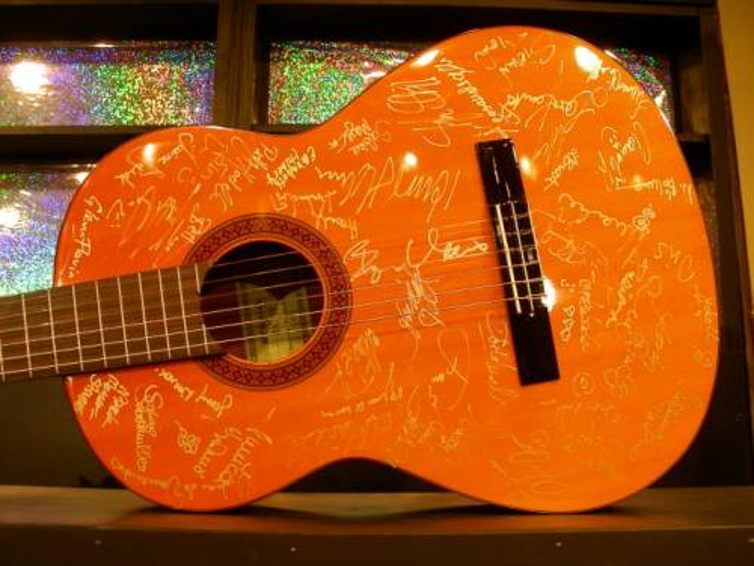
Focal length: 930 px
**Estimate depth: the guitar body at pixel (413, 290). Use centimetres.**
67.0 cm.

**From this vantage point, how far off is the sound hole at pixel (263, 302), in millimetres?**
737 mm.

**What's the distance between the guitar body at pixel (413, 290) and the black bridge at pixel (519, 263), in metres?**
0.078 m.

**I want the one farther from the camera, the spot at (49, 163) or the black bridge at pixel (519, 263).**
The spot at (49, 163).

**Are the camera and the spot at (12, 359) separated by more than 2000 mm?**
No.

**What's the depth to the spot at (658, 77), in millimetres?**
1033 mm.

